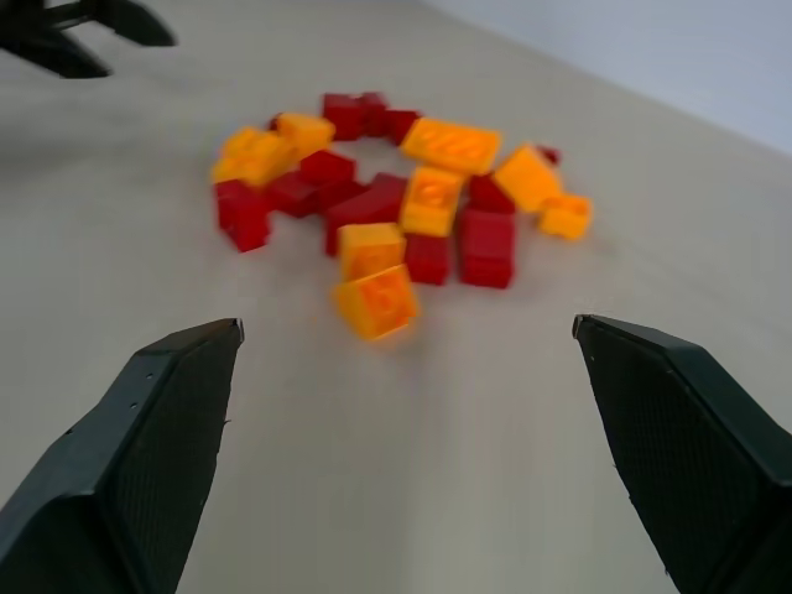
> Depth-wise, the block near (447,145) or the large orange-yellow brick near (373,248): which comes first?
large orange-yellow brick
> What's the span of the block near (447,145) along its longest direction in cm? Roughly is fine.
6
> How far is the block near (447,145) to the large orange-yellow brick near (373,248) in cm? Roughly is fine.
12
